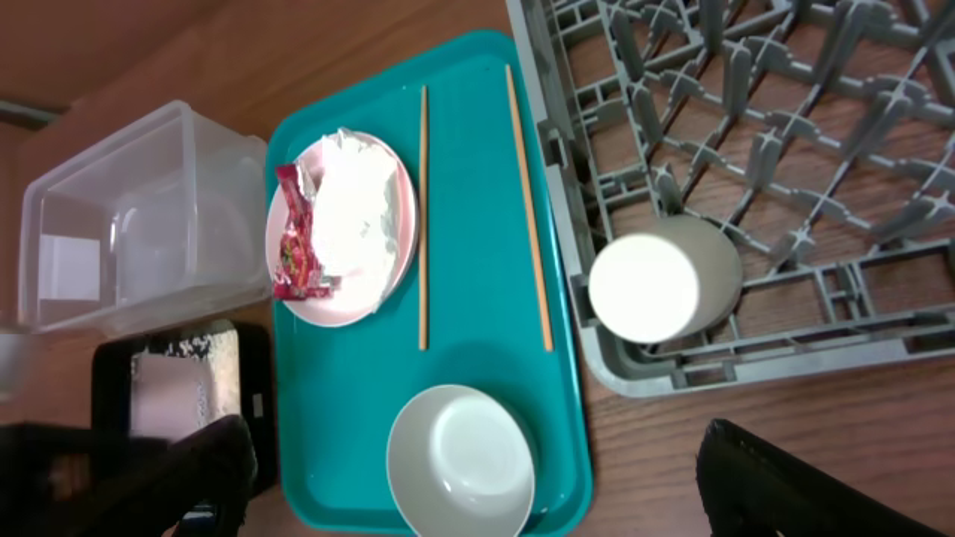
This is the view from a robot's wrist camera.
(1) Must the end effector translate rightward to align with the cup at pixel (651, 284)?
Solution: Yes
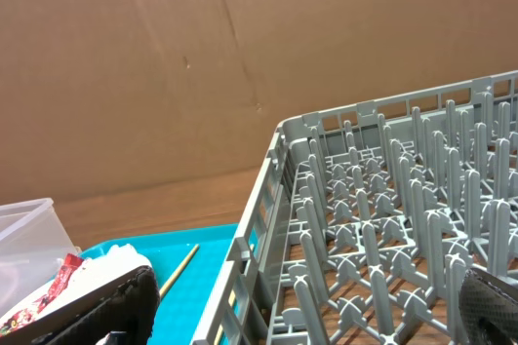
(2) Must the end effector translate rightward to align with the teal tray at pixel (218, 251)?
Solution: No
